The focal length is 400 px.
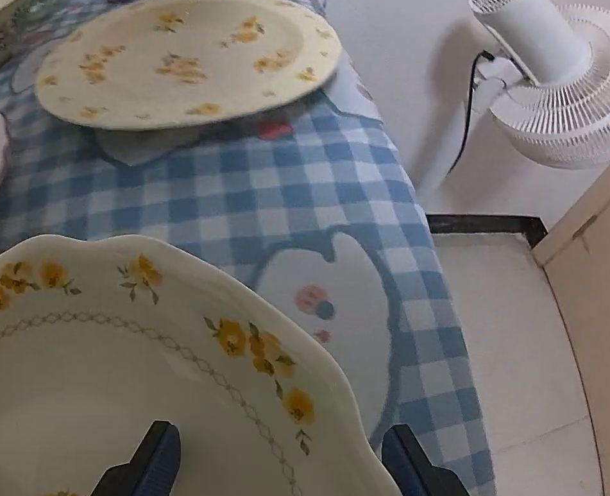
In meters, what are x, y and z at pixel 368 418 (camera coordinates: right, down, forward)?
(0.026, 0.067, 0.146)

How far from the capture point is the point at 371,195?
21.1 centimetres

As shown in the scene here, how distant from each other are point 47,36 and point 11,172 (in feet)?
0.735

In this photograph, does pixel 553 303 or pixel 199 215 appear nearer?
pixel 199 215

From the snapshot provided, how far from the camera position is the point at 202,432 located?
0.111 m

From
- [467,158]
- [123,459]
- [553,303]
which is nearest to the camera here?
[123,459]

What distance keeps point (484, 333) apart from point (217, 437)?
3.432 feet

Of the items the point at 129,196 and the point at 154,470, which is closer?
the point at 154,470

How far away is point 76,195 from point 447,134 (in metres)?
0.530

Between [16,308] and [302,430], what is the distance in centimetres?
10.9

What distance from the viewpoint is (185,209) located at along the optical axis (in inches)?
7.59

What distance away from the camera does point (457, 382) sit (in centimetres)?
15.9

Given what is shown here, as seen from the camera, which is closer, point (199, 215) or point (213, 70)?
point (199, 215)

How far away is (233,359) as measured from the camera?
0.360 ft

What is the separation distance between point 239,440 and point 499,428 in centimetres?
100.0

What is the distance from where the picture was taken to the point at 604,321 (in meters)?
0.881

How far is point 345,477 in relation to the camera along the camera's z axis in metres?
0.087

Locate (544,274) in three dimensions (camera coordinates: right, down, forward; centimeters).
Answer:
(79.4, 4.8, 113.9)

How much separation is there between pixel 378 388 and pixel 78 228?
16.5 cm

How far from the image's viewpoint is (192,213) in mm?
191

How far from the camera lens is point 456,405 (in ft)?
0.503

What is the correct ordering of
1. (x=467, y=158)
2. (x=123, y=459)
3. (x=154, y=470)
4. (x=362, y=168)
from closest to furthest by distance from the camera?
(x=154, y=470)
(x=123, y=459)
(x=362, y=168)
(x=467, y=158)

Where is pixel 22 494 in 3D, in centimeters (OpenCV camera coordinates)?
(-10.5, 8.4, 9.6)
